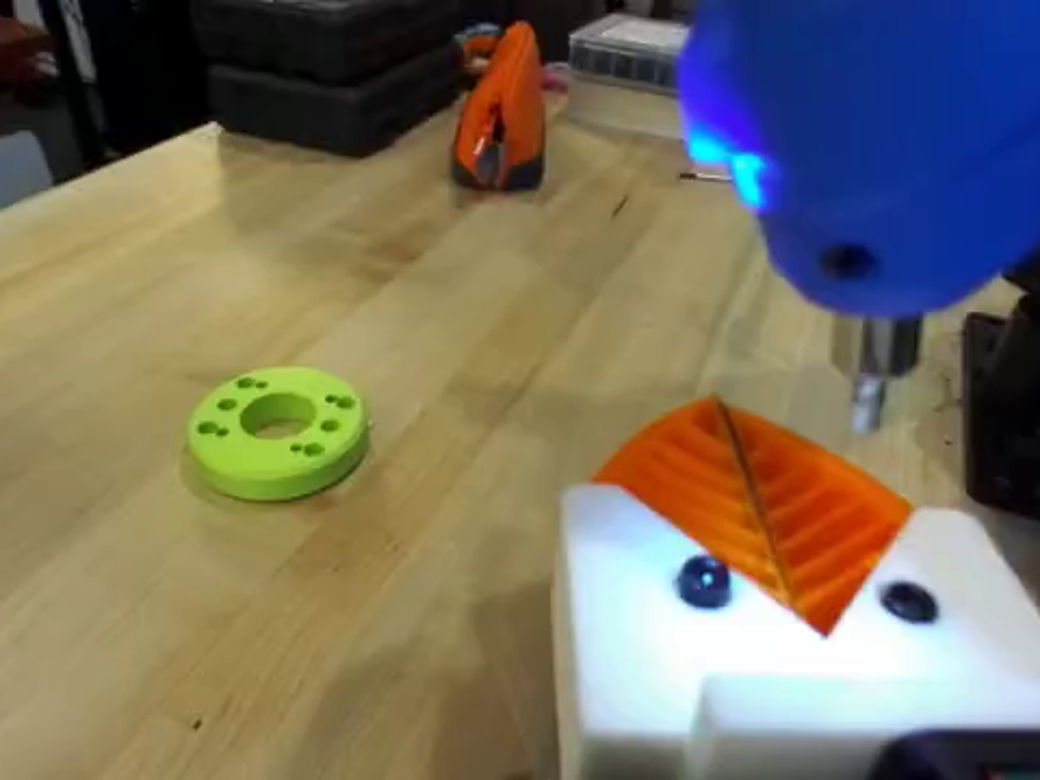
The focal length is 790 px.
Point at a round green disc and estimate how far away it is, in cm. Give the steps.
Location: (280, 423)
Endpoints: (187, 433), (367, 433)
Size in the image = 367 - 187 = 180 px
Physical size ≈ 8.8 cm
Distance = focal length * physical size / size in the image = 790 * 8.8 / 180 = 38.6 cm
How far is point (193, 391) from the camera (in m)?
0.45
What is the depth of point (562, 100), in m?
0.90
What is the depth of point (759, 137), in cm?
8.6
